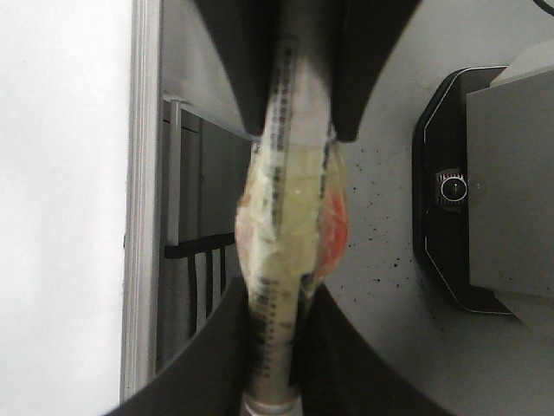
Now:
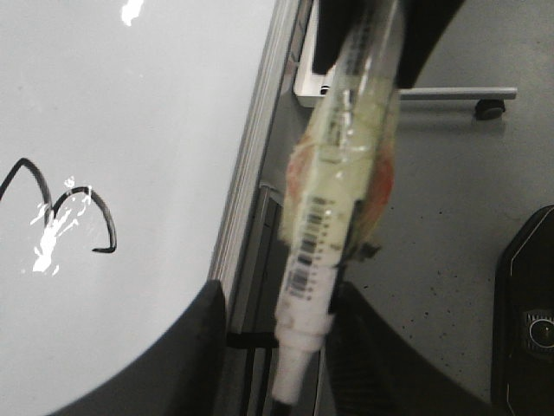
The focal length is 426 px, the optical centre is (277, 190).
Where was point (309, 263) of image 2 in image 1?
moved
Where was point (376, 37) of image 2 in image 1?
moved
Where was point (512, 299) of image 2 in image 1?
[426, 163]
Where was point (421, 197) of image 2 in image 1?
hidden
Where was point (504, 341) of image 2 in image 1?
[421, 201]
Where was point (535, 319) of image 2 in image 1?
[445, 178]
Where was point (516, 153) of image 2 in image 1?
[426, 22]
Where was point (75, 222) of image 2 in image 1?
out of view
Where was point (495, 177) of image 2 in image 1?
[408, 49]
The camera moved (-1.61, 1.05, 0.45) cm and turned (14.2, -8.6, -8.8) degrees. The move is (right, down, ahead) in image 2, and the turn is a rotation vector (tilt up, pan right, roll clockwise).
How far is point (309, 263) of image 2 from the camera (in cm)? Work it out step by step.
In image 1: it moved, so can't triangulate
Depth by eye ≈ 10.3 cm
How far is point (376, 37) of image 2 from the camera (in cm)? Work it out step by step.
In image 1: it moved, so can't triangulate
Depth by eye ≈ 9.8 cm
